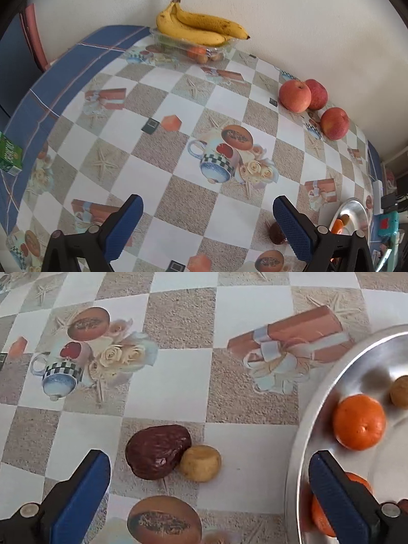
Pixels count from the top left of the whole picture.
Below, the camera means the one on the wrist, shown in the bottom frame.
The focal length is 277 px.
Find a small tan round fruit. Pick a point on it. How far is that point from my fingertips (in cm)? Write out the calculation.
Where the fingertips would meet: pixel (209, 454), depth ≈ 12.9 cm
Small tan round fruit: pixel (201, 463), depth ≈ 16.1 cm
Forward = object depth - fingertip depth = 16.1 - 12.9 = 3.2 cm
Right of the fingertips ≈ -0.5 cm
Down from the fingertips ≈ 1.5 cm
Straight-line distance = √(forward² + right² + down²) = √(3.2² + (-0.5)² + 1.5²) = 3.6 cm
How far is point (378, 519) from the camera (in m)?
0.063
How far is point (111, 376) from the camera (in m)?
0.225
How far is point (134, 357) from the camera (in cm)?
22.9
